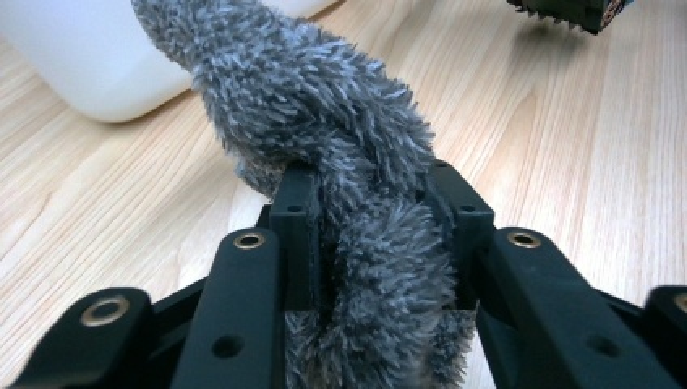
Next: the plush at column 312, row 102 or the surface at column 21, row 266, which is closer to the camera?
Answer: the plush at column 312, row 102
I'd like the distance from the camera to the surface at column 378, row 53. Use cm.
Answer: 26.4 cm
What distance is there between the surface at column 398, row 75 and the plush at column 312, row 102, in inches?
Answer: 6.9 in
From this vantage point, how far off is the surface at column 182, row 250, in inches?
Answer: 7.0 in
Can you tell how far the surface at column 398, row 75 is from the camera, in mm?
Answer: 247 mm
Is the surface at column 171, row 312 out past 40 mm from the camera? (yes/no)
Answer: yes
